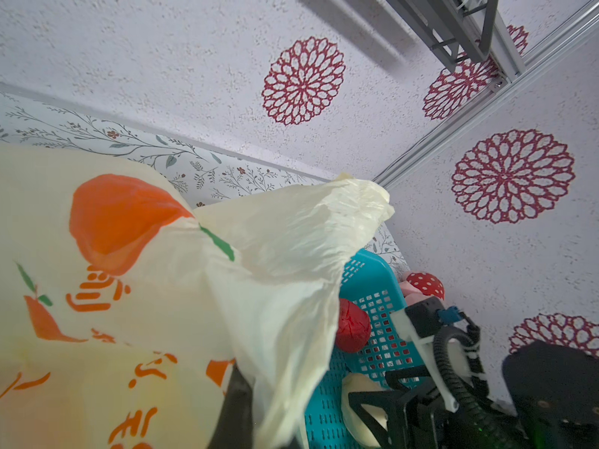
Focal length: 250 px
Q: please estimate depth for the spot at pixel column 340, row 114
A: about 24.1in
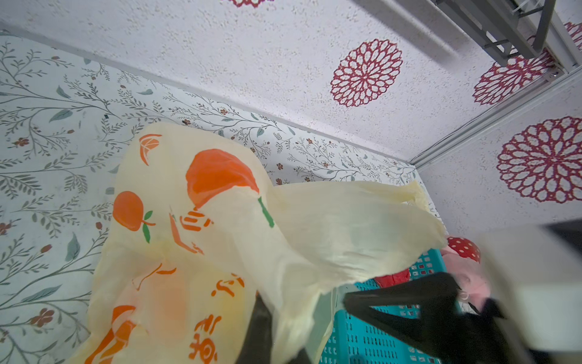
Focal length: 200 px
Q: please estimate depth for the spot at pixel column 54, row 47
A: about 14.3in
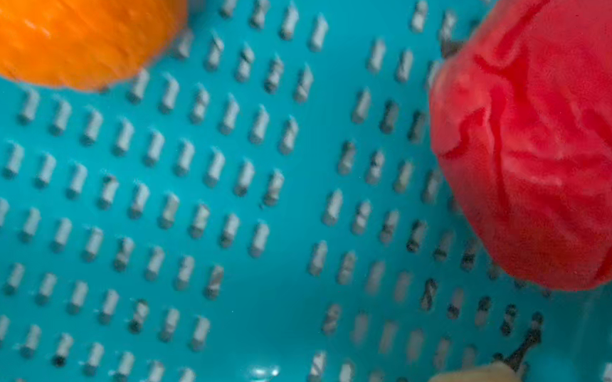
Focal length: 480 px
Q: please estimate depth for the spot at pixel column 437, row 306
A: about 5.6in
